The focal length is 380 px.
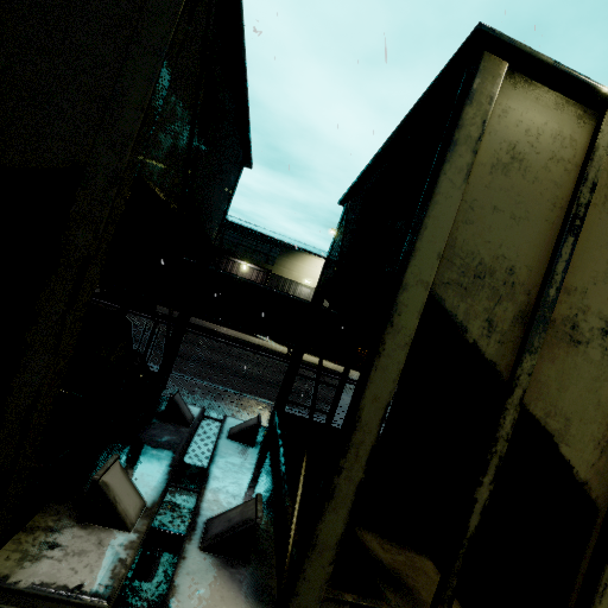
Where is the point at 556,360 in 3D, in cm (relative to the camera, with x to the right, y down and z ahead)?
(125, 28, 181)

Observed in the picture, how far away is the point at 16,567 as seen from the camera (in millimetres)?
1635

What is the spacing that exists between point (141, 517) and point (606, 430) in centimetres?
257

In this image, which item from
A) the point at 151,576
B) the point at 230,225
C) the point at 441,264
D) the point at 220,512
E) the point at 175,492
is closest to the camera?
the point at 441,264

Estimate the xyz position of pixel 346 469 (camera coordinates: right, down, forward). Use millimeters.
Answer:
(194, 750, 1690)

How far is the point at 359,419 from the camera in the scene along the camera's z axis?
1.69m

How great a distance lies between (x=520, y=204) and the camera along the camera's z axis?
1.78 metres

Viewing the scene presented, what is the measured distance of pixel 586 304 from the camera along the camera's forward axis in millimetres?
1829

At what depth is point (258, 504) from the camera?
7.39ft

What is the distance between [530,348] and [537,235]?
1.79 ft

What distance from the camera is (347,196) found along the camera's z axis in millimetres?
4293

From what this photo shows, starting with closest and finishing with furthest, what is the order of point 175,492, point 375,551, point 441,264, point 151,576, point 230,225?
point 441,264 → point 375,551 → point 151,576 → point 175,492 → point 230,225

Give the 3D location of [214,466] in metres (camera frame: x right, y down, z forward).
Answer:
(-0.73, 1.33, 3.11)

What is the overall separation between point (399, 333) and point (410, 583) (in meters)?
1.41

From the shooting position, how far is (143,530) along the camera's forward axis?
6.89ft

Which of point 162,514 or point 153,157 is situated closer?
point 153,157

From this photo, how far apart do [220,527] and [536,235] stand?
2.31 m

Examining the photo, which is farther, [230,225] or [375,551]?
[230,225]

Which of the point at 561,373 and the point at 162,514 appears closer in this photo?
the point at 561,373

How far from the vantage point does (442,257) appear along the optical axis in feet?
5.72

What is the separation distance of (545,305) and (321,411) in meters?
3.43

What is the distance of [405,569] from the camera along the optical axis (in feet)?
6.90

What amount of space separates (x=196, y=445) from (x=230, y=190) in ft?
15.2
